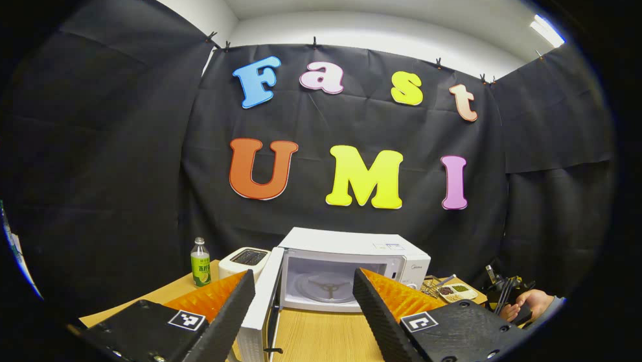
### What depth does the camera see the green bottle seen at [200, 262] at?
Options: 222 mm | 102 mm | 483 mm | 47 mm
483 mm

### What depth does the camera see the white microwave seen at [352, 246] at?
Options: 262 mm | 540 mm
540 mm

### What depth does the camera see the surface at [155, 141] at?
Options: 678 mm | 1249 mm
678 mm

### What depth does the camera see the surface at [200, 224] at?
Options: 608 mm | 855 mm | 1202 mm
855 mm

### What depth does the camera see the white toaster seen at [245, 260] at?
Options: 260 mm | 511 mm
511 mm

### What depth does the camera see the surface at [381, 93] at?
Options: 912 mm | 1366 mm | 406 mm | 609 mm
912 mm

